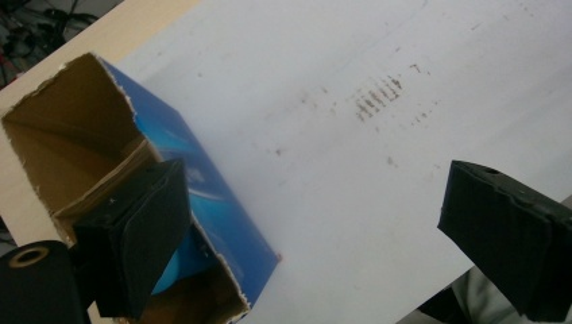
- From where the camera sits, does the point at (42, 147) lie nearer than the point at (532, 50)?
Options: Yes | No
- Yes
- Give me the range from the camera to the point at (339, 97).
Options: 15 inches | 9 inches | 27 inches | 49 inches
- 15 inches
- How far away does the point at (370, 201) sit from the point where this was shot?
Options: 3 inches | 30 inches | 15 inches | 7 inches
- 15 inches
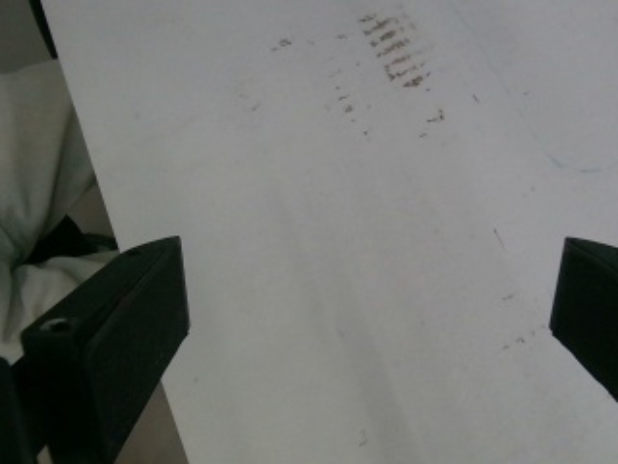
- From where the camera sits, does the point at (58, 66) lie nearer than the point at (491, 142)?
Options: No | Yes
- No
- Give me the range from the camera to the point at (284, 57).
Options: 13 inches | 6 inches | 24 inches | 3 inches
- 13 inches
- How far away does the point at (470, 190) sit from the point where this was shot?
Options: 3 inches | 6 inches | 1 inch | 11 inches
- 11 inches
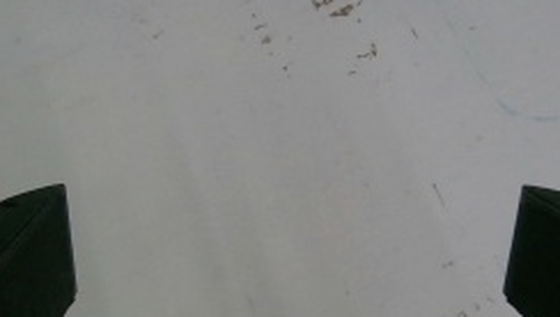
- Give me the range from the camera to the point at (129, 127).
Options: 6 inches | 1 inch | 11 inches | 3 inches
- 11 inches
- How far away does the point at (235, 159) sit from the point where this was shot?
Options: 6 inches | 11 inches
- 11 inches
